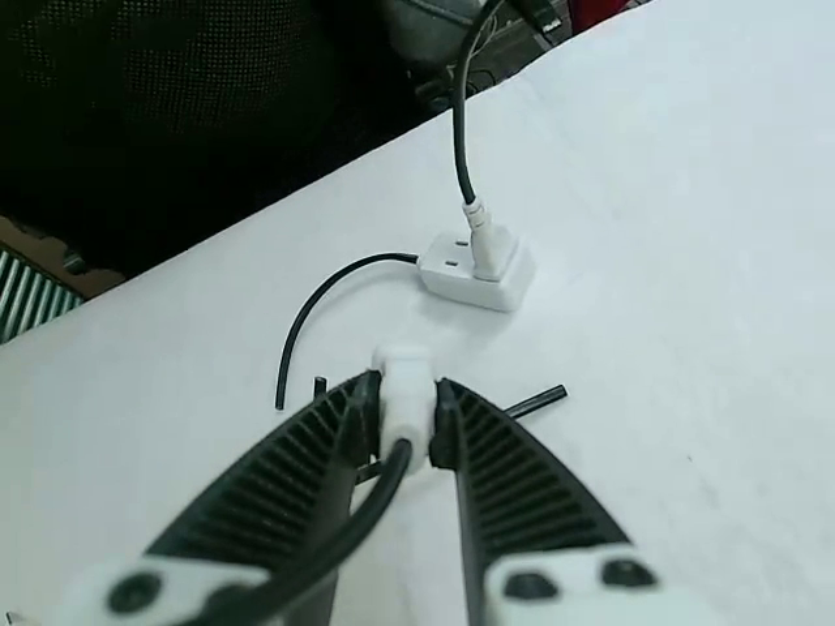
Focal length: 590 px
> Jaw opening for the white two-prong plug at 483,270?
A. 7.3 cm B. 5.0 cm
B.
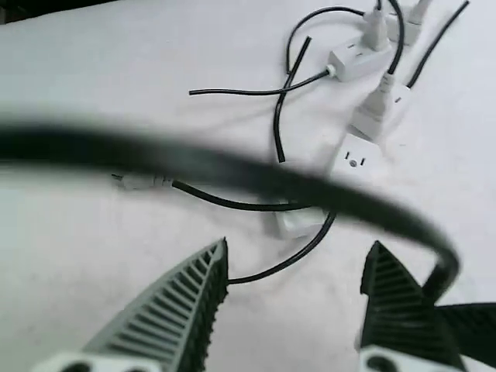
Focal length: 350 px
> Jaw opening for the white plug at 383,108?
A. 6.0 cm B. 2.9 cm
B.
